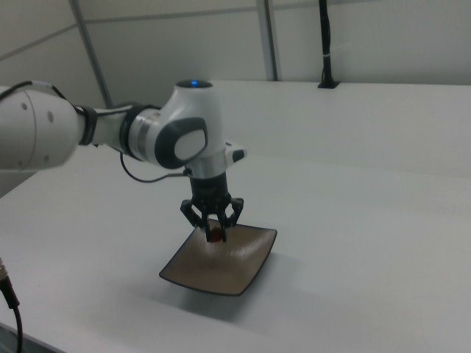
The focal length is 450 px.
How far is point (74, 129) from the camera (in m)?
0.604
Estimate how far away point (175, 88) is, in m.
0.793
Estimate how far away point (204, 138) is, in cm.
79.2
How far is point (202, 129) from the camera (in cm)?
77.9
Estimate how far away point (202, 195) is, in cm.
89.0
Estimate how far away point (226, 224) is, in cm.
95.2
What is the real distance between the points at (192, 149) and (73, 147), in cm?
22.0
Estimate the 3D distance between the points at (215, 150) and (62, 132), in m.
0.320
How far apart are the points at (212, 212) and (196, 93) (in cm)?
27.4
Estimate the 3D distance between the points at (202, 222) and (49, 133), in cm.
44.6
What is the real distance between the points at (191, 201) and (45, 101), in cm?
41.3
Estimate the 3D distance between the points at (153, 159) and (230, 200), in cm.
22.3
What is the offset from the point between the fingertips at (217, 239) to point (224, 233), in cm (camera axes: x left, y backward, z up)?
-1.5, 2.4, 1.6
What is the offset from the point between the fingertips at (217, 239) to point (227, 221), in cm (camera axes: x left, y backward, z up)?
-2.3, 3.5, 4.3
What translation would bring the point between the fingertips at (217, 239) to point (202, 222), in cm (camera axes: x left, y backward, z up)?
3.2, 3.5, 4.1
